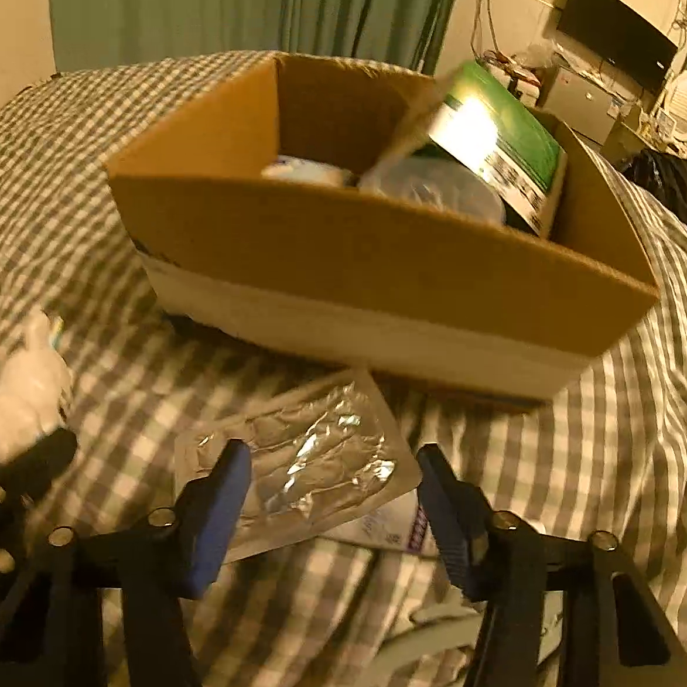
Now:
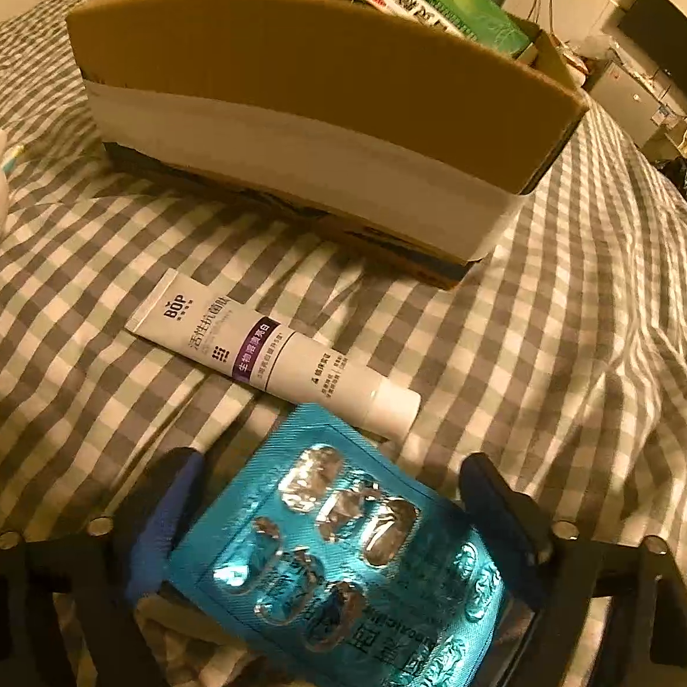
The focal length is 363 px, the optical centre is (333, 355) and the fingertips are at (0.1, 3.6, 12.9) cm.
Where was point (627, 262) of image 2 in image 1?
[651, 333]
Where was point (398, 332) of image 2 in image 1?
[509, 469]
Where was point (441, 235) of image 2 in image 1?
[525, 386]
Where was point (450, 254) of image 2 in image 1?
[533, 396]
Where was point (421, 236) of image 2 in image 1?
[507, 388]
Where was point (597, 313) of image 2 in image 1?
[639, 397]
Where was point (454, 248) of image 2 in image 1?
[537, 392]
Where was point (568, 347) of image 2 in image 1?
[624, 436]
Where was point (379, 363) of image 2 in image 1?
[501, 499]
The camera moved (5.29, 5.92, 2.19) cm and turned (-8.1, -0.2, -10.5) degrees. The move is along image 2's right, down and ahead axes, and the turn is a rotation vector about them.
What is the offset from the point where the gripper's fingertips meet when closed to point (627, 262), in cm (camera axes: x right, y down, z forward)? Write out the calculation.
Same point in image 1: (651, 333)
Lens distortion: too large to triangulate
Estimated depth ≈ 16.8 cm
Right of the camera ≈ 18.7 cm
Down from the camera ≈ -6.0 cm
Offset = (right, down, depth) − fingertips = (18.7, -6.0, 16.8) − (0.1, 3.6, 12.9) = (18.6, -9.6, 3.9) cm
Is that point where the fingertips would close? no
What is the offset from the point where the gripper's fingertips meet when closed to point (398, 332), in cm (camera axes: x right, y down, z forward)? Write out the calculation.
Same point in image 1: (509, 469)
Lens distortion: too large to triangulate
Estimated depth ≈ 14.7 cm
Right of the camera = (x − centre x) × depth ÷ focal length = (398 − 333) × 14.7 ÷ 363 = 2.6 cm
Down from the camera = (y − centre y) × depth ÷ focal length = (332 − 355) × 14.7 ÷ 363 = -0.9 cm
Offset = (right, down, depth) − fingertips = (2.6, -0.9, 14.7) − (0.1, 3.6, 12.9) = (2.5, -4.5, 1.8) cm
Is that point where the fingertips would close? no
